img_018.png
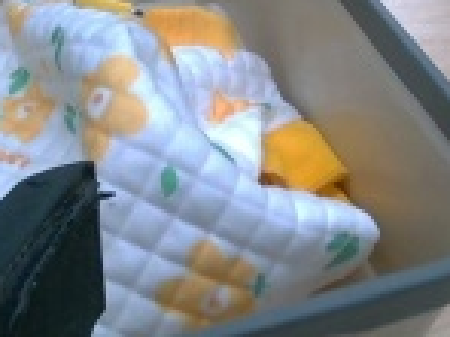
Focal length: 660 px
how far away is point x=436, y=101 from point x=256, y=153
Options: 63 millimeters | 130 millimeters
63 millimeters
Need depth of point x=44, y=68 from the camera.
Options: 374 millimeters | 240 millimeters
240 millimeters
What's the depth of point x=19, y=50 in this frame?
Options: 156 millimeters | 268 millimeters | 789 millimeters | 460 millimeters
268 millimeters
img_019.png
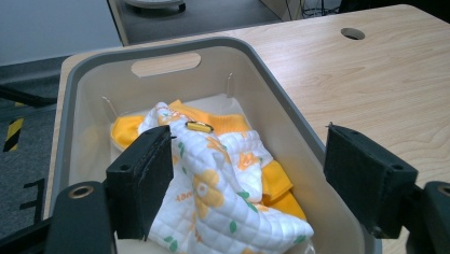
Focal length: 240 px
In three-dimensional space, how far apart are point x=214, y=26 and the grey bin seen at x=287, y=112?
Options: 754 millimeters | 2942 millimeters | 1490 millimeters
1490 millimeters
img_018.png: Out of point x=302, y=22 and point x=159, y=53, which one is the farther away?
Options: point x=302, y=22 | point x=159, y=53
point x=302, y=22
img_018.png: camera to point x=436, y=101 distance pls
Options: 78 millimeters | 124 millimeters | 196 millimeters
196 millimeters
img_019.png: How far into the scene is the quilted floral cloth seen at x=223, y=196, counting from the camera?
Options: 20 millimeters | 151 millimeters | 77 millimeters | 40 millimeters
151 millimeters
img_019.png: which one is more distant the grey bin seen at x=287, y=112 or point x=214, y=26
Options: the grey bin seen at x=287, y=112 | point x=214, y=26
point x=214, y=26
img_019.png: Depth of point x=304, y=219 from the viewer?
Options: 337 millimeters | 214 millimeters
214 millimeters
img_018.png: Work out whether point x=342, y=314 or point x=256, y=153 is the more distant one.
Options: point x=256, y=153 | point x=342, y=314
point x=256, y=153
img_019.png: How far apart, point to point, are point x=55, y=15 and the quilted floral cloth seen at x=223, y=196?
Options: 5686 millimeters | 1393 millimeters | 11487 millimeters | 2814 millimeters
1393 millimeters
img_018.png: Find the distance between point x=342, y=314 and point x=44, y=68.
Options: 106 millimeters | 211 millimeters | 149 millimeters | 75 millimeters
149 millimeters
